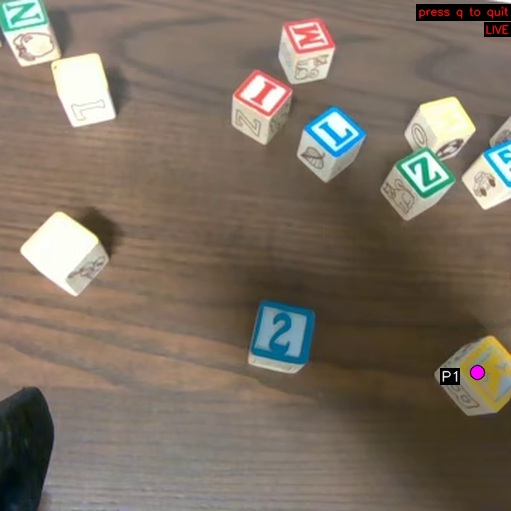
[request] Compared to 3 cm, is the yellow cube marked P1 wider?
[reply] yep
